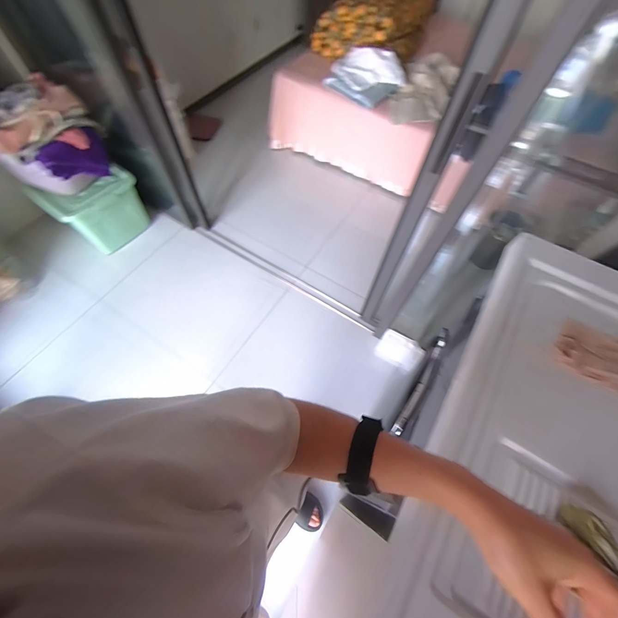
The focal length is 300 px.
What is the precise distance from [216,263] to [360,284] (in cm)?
91.7

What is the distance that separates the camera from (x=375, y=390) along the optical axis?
5.415 ft

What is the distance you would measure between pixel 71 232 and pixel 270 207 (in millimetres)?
1050

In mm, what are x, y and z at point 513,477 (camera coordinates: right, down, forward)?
(317, 260, 456)

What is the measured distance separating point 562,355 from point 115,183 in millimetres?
1873

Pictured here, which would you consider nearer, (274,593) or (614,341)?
(614,341)

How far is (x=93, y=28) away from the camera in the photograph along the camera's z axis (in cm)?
109.1

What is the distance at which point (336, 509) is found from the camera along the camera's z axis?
3.590ft

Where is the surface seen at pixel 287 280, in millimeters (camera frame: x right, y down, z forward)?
(-118, -157, 1630)

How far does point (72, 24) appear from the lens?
1218 mm

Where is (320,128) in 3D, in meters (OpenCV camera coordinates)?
(0.077, -1.227, 2.004)

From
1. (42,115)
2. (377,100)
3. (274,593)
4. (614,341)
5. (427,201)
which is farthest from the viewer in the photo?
(377,100)

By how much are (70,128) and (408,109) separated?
1725 mm

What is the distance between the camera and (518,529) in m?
0.217

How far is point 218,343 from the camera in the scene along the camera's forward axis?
2.093 meters

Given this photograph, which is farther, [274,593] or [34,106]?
[34,106]

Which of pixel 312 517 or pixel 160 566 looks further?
pixel 312 517

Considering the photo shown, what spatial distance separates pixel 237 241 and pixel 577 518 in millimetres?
1766

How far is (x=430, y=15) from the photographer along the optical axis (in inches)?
71.61

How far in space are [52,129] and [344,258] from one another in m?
1.448

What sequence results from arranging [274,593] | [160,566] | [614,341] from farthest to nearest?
[274,593], [614,341], [160,566]

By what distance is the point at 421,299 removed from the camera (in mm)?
1459

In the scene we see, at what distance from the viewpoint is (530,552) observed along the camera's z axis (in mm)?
212
